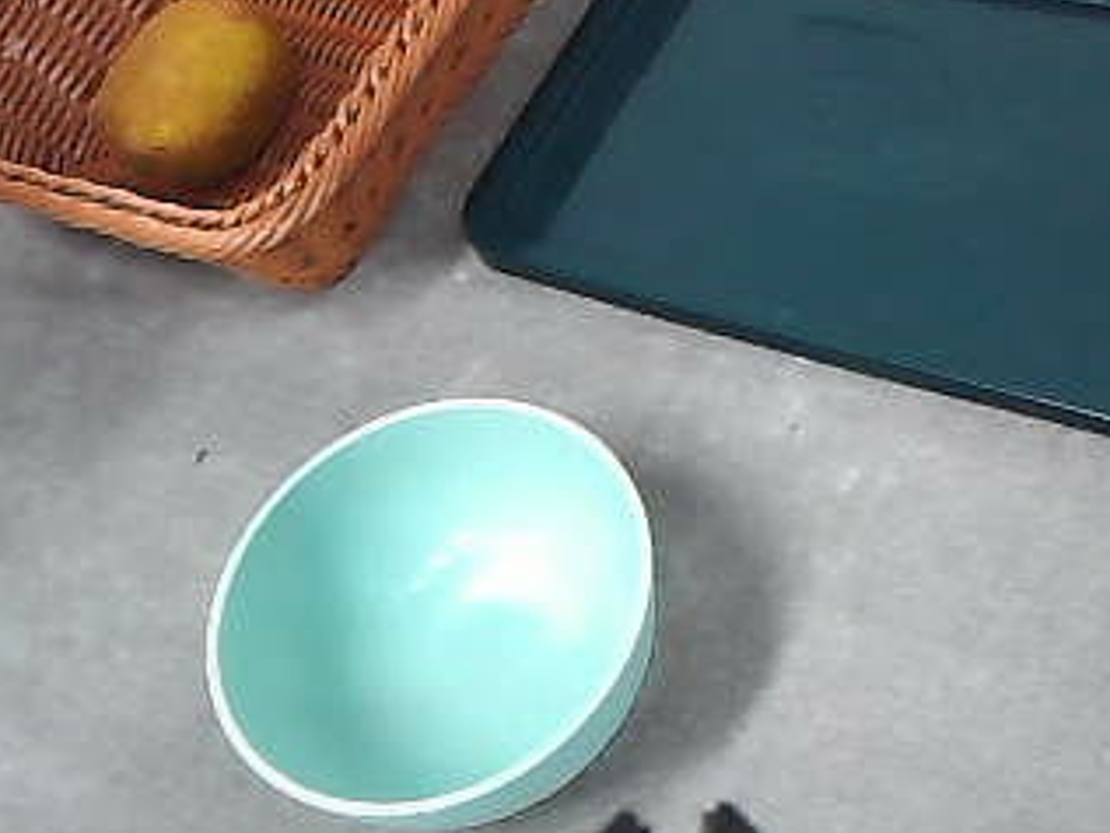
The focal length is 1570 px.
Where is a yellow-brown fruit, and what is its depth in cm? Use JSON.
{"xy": [201, 89], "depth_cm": 53.9}
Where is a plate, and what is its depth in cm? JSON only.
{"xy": [940, 173], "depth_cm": 50.4}
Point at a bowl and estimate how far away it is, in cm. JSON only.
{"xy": [435, 607], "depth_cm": 46.4}
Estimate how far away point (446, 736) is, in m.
0.438
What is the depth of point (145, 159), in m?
0.546
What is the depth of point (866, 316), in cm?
48.1
